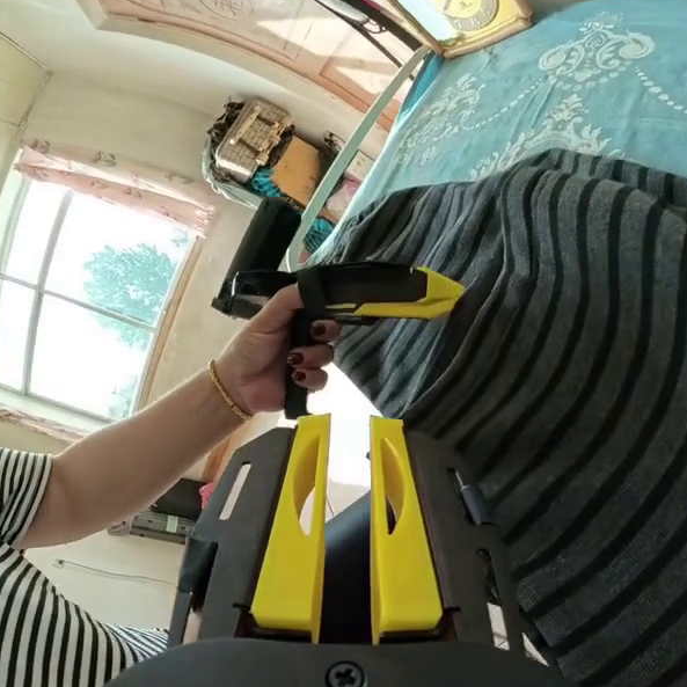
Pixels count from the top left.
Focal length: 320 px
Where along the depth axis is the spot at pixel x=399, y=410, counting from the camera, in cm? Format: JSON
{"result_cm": 33.8}
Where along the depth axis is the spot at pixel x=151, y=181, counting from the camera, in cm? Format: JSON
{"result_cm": 260.6}
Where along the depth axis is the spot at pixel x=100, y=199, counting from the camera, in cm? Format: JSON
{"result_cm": 250.1}
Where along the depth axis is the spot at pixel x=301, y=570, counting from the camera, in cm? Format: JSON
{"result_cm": 5.8}
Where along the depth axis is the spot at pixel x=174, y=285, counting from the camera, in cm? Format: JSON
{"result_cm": 301.7}
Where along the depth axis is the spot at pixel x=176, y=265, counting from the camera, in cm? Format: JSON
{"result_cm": 306.7}
